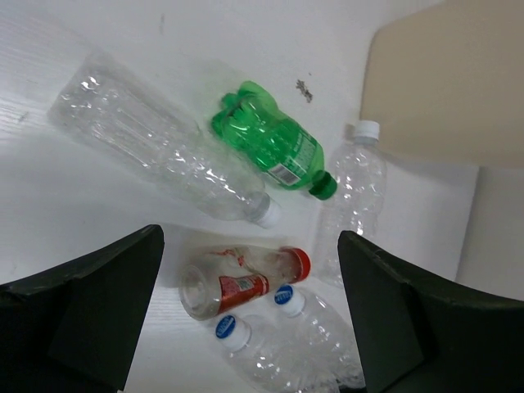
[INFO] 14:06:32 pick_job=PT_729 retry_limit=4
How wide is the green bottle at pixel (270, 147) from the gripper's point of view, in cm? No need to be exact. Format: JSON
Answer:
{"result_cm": 6}
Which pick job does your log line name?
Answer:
The log line names pick job PT_729.
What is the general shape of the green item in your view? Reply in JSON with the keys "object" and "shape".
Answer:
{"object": "green bottle", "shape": "roughly cylindrical, narrowing to a capped neck"}
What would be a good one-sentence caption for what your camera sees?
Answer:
A robot gripper hovers over a scattered group of plastic bottles on a pale surface.
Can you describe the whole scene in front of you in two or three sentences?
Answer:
Several plastic bottles are lying on a pale surface, most of them clear, with one green and one bearing a red label and a red cap. A plain beige object sits in the upper right corner. My two dark gripper fingers reach in from the lower left and lower right.
